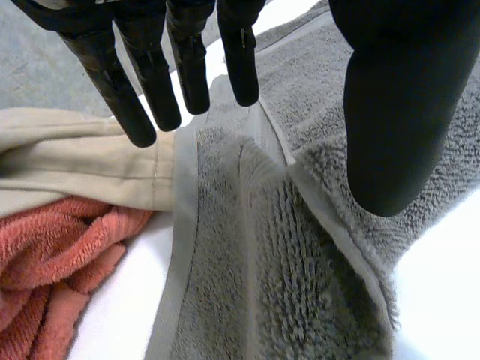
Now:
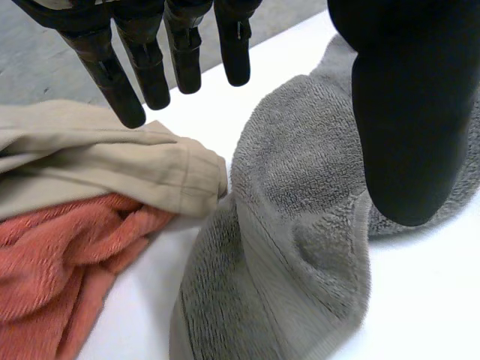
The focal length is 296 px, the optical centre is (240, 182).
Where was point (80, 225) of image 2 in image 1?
[24, 239]
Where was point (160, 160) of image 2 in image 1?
[122, 151]
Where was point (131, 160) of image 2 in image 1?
[86, 156]
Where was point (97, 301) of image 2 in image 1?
[66, 328]
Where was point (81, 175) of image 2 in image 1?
[27, 181]
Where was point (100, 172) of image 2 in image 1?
[51, 174]
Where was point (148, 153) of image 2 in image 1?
[106, 145]
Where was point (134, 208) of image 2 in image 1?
[102, 211]
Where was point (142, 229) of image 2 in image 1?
[112, 235]
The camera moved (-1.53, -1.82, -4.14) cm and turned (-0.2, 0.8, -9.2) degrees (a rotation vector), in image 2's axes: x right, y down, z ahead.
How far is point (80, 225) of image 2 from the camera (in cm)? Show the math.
In image 1: (24, 239)
Lens distortion: small
With the camera's turn undone = (24, 239) rotated by (0.2, -0.8, 9.2) degrees = (11, 203)
Parallax in x = 11 - 80 = -69 px
Pixels from centre = 11 - 240 = -229 px
Depth = (focal length * move right - pixels from centre * move ahead) / parallax = (296 * (-1.53) - (-229) * (-4.14)) / (-69) = (-452.88 - 948.06) / (-69) = -1400.94 / (-69) = 20.3 cm
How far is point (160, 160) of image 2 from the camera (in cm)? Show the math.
In image 1: (122, 151)
Lens distortion: small
With the camera's turn undone = (122, 151) rotated by (0.2, -0.8, 9.2) degrees = (124, 131)
Parallax in x = 124 - 160 = -36 px
Pixels from centre = 124 - 240 = -116 px
Depth = (focal length * move right - pixels from centre * move ahead) / parallax = (296 * (-1.53) - (-116) * (-4.14)) / (-36) = (-452.88 - 480.24) / (-36) = -933.12 / (-36) = 25.9 cm
